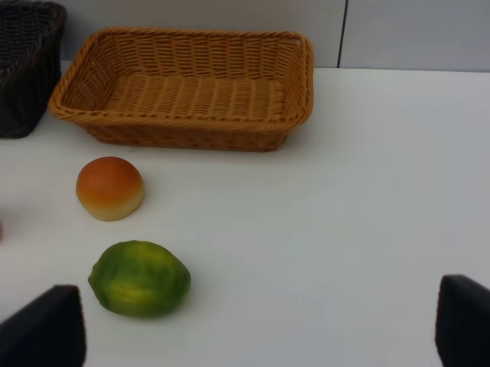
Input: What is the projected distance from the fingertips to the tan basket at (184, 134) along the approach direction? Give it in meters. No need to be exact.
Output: The tan basket: 0.41 metres.
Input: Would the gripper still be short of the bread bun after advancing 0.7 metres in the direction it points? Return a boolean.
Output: False
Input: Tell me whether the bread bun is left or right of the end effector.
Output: Left, no doubt.
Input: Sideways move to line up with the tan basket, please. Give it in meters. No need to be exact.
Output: It comes to 0.07 metres to the left.
